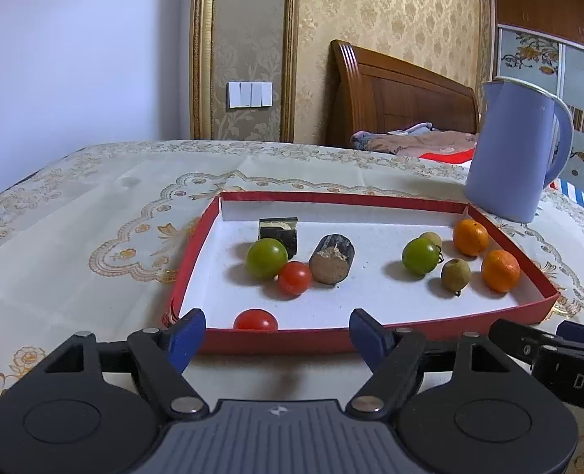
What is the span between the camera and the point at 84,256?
25.8cm

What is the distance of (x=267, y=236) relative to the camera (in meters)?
0.265

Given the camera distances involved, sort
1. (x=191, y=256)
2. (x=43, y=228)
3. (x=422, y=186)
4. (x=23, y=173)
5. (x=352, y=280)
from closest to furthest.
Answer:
(x=191, y=256) → (x=352, y=280) → (x=43, y=228) → (x=422, y=186) → (x=23, y=173)

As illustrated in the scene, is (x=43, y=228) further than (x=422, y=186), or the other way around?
(x=422, y=186)

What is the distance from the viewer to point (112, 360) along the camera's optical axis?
82 mm

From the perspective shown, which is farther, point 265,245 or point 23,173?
point 23,173

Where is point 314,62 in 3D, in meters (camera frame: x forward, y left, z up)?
(1.117, -0.097, 0.714)

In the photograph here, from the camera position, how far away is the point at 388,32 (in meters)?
1.300

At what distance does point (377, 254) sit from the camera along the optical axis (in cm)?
29.9

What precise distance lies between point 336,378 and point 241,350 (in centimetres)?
6.0

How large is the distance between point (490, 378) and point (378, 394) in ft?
0.102

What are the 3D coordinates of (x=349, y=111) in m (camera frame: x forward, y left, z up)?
(1.188, -0.241, 0.520)

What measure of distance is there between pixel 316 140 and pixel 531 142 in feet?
3.285

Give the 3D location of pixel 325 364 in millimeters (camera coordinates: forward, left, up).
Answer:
(181, -21, -80)

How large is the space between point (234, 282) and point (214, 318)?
0.043 m

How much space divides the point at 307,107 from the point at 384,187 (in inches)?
33.33

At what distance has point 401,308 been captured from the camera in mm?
231

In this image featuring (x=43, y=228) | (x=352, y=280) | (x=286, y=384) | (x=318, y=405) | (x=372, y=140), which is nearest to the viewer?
(x=318, y=405)

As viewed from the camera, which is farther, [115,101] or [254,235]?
[115,101]

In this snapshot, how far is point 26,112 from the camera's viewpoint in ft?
1.891

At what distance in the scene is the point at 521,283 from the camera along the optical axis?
9.81 inches

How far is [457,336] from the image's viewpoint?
0.624 ft

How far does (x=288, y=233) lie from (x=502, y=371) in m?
0.211
